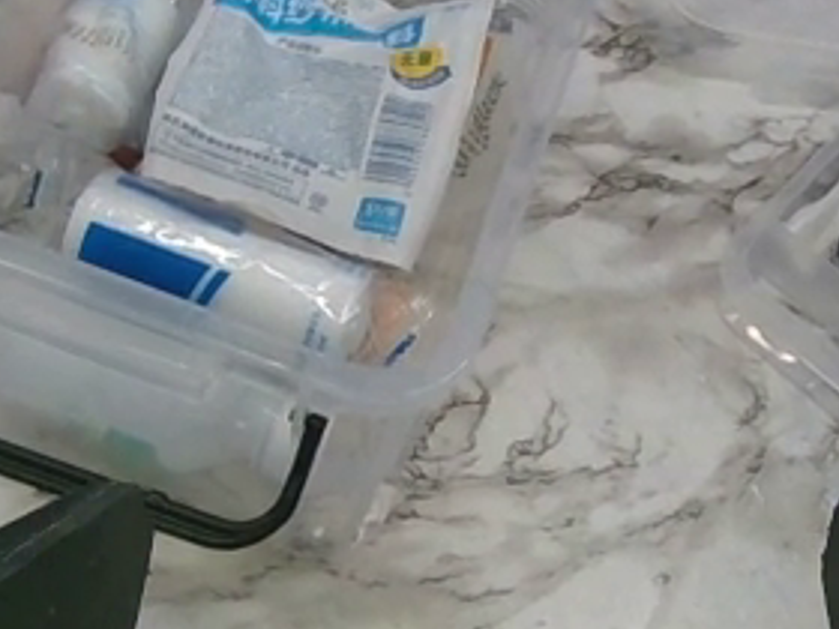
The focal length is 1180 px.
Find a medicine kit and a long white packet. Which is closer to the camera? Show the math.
Medicine kit: pixel (211, 321), depth ~ 25.2 cm
Long white packet: pixel (313, 103), depth ~ 36.7 cm
Compare the depths: 25.2 < 36.7
Answer: medicine kit
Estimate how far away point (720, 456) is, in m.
0.413
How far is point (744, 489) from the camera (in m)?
0.410
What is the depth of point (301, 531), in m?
0.361
